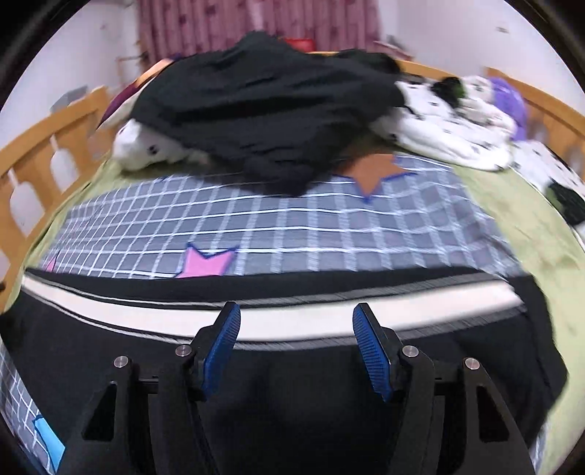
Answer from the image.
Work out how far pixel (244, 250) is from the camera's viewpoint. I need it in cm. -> 27.1 centimeters.
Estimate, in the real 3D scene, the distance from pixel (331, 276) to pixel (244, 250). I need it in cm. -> 11.5 centimeters.
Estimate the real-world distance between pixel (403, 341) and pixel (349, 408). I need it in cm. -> 6.8 centimeters.
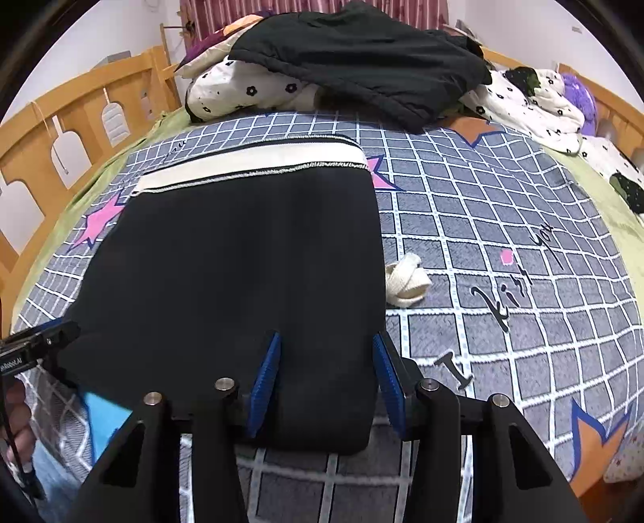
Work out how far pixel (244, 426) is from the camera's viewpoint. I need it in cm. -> 6.2 centimeters.
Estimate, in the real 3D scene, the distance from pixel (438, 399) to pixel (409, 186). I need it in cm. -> 25.5 centimeters.
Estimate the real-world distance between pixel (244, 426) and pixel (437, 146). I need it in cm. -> 42.6 centimeters.
